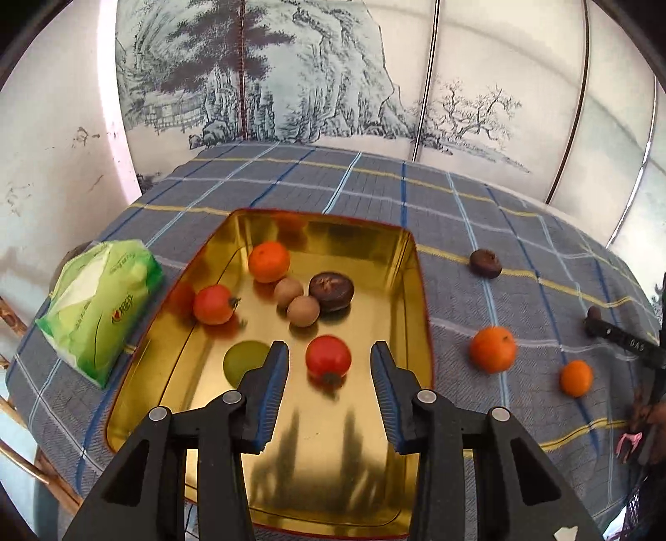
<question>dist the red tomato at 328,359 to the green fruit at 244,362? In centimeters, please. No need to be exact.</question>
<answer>About 5 centimeters</answer>
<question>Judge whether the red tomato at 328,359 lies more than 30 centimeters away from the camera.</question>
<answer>No</answer>
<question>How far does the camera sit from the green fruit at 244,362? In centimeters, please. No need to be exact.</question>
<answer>About 14 centimeters</answer>
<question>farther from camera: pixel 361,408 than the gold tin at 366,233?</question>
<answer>No</answer>
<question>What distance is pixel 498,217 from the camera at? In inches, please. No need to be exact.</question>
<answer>About 15 inches</answer>
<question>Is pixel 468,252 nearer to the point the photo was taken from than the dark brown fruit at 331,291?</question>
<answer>No</answer>
